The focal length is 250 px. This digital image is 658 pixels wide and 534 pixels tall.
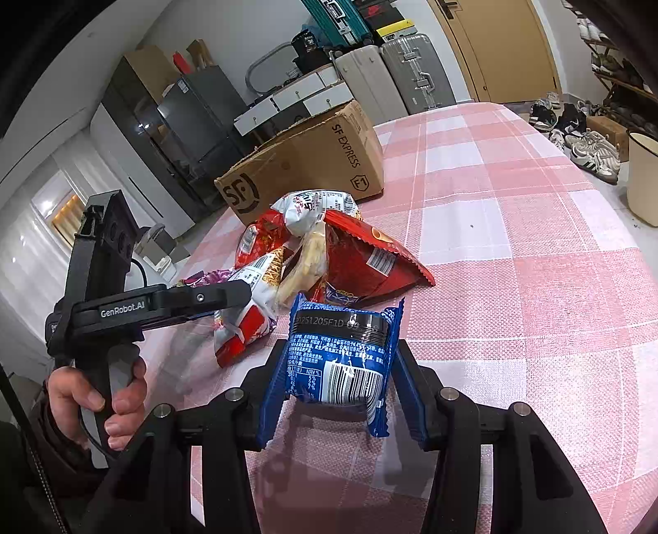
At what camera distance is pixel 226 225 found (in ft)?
1.91

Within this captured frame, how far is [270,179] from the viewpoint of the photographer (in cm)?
32.1

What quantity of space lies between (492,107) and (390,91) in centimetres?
157.1

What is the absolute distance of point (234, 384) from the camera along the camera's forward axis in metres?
0.21

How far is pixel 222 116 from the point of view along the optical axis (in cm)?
211.3

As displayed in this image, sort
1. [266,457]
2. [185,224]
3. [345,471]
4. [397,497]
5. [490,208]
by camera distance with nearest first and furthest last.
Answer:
1. [397,497]
2. [345,471]
3. [266,457]
4. [490,208]
5. [185,224]

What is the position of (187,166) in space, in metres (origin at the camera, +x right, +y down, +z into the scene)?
(-1.820, -1.316, 2.710)

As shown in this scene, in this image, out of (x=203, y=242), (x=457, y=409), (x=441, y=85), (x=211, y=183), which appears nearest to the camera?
(x=457, y=409)

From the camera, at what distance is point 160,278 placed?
0.83 meters

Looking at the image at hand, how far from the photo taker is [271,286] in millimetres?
232

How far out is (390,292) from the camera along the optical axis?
0.19 metres

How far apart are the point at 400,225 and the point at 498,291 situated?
13.0cm

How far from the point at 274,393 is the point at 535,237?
216mm

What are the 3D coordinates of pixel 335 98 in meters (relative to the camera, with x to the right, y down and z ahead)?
(0.035, -1.387, 1.752)

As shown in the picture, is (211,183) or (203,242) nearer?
(203,242)

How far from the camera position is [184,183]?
9.634 feet

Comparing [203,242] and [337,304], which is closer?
[337,304]

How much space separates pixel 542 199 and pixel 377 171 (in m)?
0.20

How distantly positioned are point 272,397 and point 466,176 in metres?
0.30

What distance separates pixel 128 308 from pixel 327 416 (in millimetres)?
149

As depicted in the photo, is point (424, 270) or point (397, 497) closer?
point (397, 497)

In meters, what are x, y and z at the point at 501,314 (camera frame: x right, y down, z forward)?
(0.112, 0.029, 0.135)

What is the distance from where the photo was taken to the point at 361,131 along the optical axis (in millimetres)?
287
